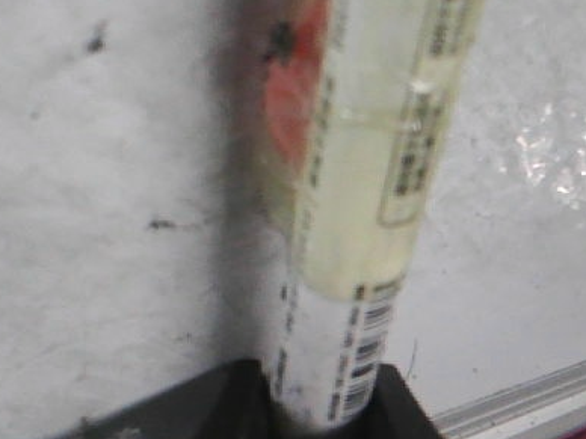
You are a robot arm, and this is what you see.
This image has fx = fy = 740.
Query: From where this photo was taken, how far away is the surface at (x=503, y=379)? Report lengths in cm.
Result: About 17.2 cm.
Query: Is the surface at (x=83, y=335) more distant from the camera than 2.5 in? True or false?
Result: True
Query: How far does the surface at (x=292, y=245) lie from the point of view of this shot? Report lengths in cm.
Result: I'd estimate 8.8 cm.
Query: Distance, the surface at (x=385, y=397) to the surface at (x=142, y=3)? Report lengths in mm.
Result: Estimated: 60 mm.
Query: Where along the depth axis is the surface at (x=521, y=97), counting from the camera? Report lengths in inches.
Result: Its depth is about 5.2 in.
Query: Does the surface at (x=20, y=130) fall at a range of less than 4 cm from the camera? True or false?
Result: False
